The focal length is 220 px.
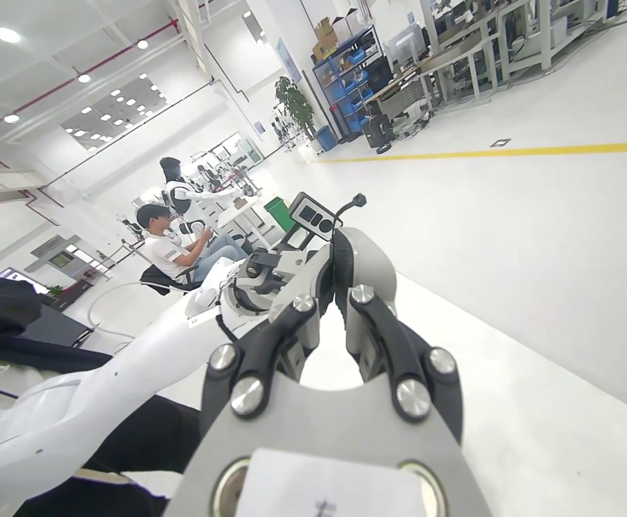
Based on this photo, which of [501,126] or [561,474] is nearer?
[561,474]

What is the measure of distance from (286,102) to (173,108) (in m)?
2.80

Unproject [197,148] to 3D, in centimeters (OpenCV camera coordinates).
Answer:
(-357.4, -247.9, 575.1)

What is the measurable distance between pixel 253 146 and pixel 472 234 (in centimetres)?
620.4

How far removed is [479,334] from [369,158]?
361.6 cm

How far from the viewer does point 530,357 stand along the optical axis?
33.6 centimetres

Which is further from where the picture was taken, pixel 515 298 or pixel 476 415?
pixel 515 298

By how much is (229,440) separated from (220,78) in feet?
24.22

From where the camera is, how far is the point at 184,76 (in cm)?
540.1

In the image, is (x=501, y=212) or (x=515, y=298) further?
(x=501, y=212)

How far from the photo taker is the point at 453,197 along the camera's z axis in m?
1.83

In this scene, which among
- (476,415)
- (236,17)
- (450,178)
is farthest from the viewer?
(236,17)

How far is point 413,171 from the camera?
2.55m

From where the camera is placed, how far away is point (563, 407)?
28.4cm

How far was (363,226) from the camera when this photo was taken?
7.344ft

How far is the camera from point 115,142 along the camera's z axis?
512.4cm

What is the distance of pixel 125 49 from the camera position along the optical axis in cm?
461.1

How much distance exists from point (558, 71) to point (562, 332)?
3204 millimetres

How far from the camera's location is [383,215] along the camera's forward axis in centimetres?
219.5

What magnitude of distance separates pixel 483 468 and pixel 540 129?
258.7cm

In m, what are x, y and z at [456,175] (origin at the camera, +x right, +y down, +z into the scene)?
(1.170, -0.629, 2.044)

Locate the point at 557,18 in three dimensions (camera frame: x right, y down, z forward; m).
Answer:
(2.593, -2.578, 2.473)

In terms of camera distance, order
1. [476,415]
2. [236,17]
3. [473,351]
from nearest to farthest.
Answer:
[476,415]
[473,351]
[236,17]
